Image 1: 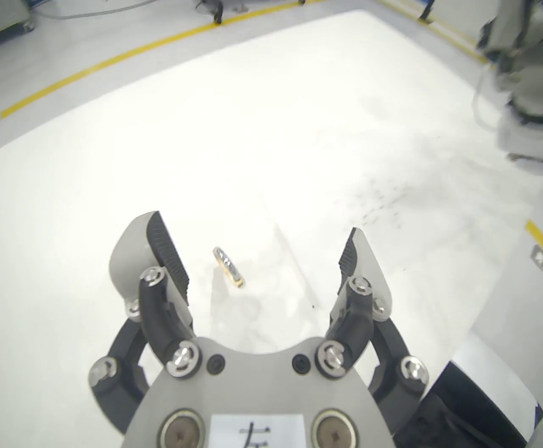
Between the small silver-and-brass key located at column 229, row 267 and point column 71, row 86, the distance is 75.1 in.
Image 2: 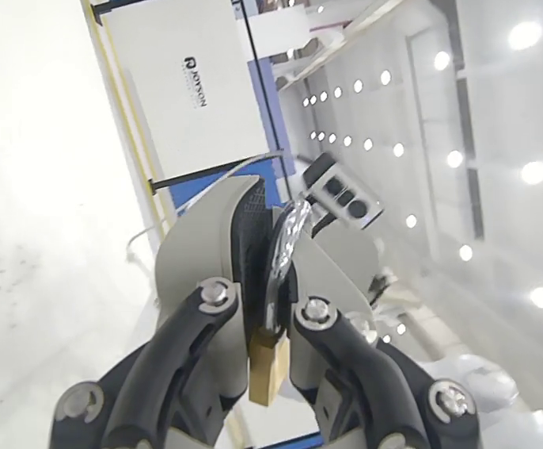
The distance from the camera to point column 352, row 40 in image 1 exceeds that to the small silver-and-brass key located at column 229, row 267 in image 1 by 9.9 in.
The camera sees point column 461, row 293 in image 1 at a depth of 9.9 in.
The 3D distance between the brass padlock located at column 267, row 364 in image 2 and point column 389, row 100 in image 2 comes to 284.7 in.
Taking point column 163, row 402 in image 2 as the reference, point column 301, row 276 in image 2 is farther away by 1.8 in.
